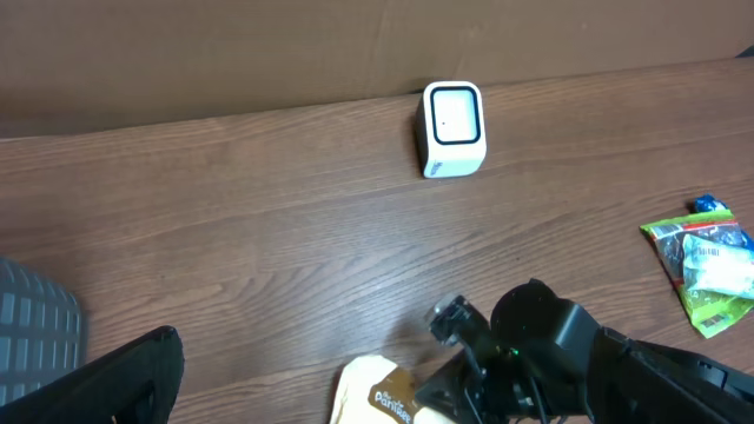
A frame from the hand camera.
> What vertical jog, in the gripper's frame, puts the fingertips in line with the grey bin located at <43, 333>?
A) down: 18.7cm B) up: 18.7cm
A) down: 18.7cm
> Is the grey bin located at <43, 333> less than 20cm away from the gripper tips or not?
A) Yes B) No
B) No
